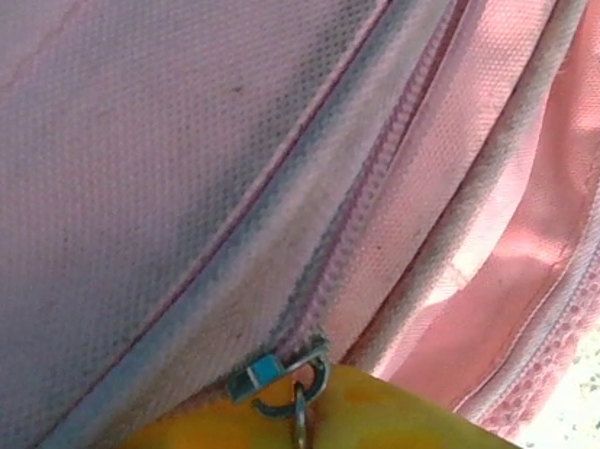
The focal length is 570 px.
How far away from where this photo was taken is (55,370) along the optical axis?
69 millimetres

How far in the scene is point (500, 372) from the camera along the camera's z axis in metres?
0.141

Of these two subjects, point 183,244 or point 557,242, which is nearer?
point 183,244

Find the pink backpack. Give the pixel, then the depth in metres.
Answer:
[125,135], 0.073 metres

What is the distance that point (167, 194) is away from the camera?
2.80 inches

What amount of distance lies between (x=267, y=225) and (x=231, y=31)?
0.027m

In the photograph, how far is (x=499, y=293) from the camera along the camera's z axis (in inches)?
5.61

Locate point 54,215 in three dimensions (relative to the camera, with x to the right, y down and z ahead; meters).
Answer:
(-0.031, -0.001, 0.072)

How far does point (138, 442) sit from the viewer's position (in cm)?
6.8

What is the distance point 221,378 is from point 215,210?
22 millimetres

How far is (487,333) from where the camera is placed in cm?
14.2

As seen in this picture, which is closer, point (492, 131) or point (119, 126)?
point (119, 126)

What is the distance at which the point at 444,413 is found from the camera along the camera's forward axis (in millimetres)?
75

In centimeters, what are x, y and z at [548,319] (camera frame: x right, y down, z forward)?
(6.2, 2.3, 14.1)

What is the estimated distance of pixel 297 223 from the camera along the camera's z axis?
0.074 m

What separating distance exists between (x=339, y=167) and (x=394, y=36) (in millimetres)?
19

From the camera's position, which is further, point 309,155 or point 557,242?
point 557,242

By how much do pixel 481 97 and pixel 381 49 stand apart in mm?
31
